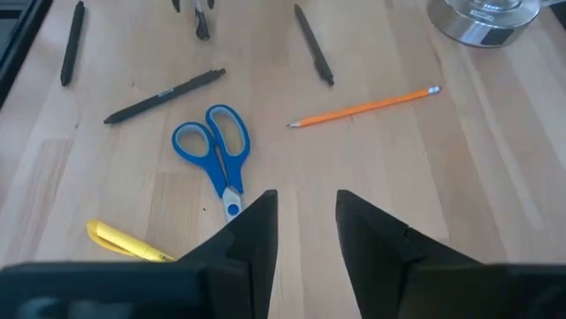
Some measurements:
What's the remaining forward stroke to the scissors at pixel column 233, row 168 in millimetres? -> 166
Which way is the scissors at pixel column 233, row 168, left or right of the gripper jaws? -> left
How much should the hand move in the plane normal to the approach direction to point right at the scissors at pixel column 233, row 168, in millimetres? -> 59 left and 52 down
